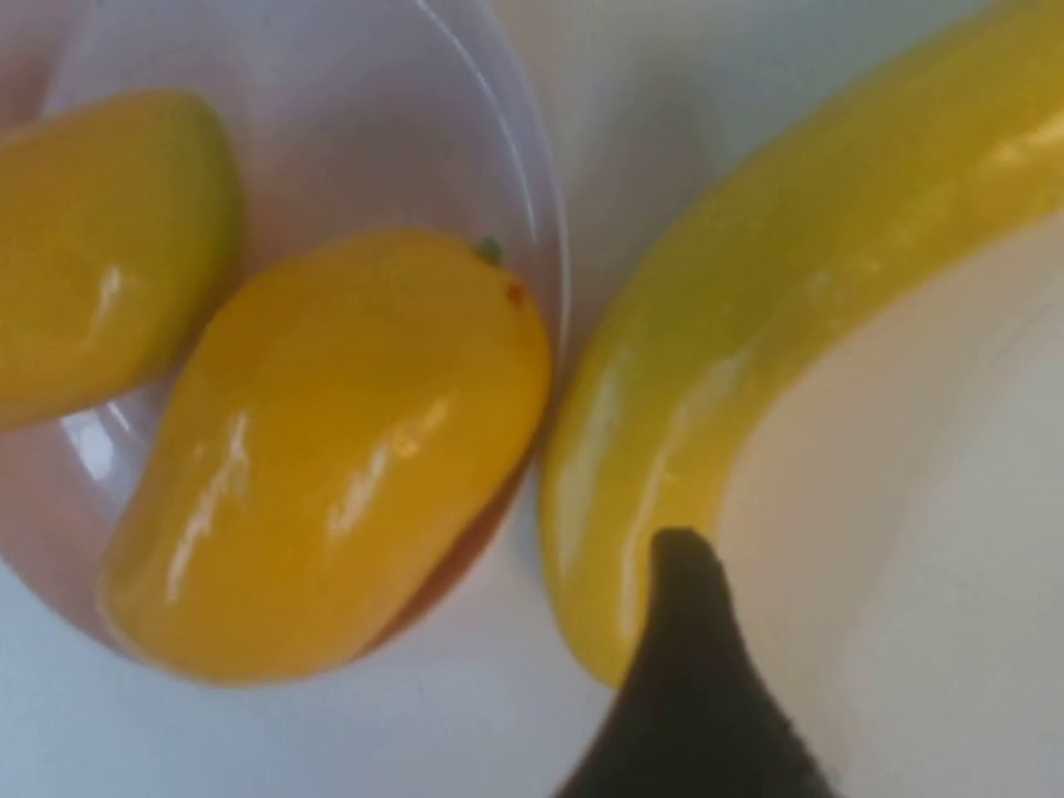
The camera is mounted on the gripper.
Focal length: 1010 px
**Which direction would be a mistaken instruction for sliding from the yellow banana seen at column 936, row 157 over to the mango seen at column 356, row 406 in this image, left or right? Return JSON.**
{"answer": "right"}

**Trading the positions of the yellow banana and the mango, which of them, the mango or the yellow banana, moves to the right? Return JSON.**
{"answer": "the mango"}

